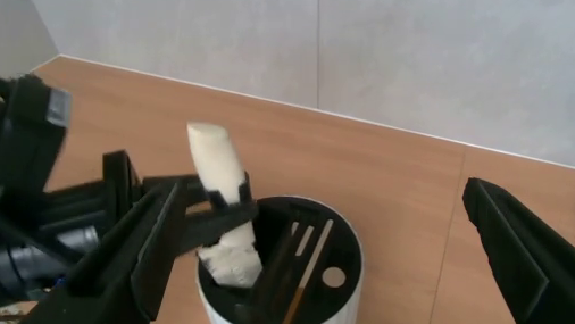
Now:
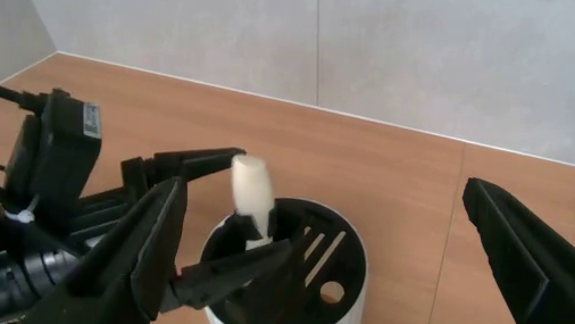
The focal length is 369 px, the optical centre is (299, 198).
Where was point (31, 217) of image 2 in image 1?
moved
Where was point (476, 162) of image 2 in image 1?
[477, 164]
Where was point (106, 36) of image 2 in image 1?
[108, 40]
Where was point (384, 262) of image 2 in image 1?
[384, 264]
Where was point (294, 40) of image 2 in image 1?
[295, 43]
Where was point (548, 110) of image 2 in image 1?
[547, 113]
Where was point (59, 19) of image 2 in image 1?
[62, 23]
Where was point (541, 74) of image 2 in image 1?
[540, 77]
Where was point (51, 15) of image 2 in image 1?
[54, 18]
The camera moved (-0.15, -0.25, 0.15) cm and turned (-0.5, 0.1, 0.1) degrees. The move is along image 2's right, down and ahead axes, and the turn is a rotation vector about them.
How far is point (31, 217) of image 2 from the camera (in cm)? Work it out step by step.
Same point in image 1: it moved, so can't triangulate
Depth by eye ≈ 22.9 cm
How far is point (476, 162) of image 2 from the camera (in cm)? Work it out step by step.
Same point in image 1: (477, 164)
Lens distortion: small
Without the rotation = (477, 164) rotated by (0.5, -0.1, -0.1) degrees = (476, 160)
Disparity in y = 160 - 162 = -2 px, too small to triangulate
Depth by eye ≈ 66.6 cm
